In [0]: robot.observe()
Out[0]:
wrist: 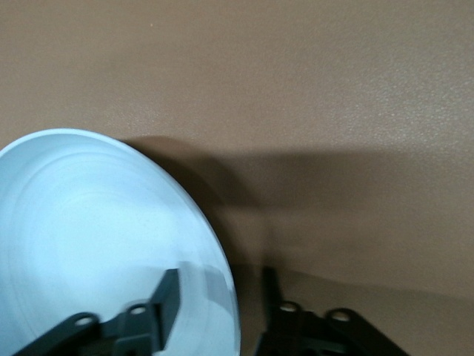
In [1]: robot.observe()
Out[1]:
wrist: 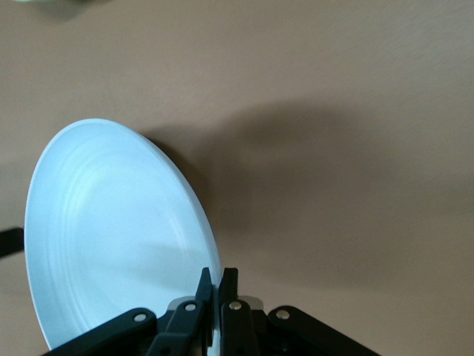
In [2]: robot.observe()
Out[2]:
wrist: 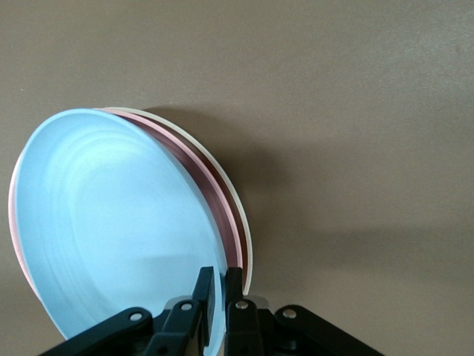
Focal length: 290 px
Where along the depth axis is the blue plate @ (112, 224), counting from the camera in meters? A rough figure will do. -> 0.21
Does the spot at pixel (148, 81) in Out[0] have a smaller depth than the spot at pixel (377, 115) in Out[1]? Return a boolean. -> True
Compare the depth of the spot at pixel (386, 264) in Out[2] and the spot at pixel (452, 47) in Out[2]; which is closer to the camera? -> spot at pixel (452, 47) in Out[2]
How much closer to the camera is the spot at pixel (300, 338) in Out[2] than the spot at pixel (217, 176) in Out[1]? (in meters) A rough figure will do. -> 0.22
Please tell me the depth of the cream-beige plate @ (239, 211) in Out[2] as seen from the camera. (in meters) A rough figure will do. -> 0.18
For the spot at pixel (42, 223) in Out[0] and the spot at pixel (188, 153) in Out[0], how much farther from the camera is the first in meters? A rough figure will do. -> 0.04
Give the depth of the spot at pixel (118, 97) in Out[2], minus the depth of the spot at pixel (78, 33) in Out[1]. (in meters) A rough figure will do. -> -0.11
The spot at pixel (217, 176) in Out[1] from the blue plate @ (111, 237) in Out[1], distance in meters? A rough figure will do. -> 0.13
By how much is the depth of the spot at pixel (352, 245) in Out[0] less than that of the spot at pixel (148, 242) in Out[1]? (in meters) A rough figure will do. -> 0.07
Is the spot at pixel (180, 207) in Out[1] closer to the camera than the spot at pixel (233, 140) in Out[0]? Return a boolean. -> False
